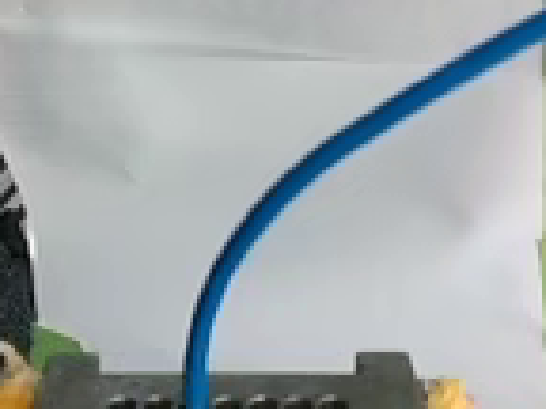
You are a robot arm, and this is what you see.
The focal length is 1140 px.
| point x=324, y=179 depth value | 42.0 cm |
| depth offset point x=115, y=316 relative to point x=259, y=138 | 11.6 cm |
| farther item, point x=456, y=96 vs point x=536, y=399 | point x=536, y=399 |
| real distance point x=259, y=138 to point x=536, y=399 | 14.8 cm |
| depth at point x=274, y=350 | 49.7 cm |
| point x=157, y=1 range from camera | 41.3 cm |
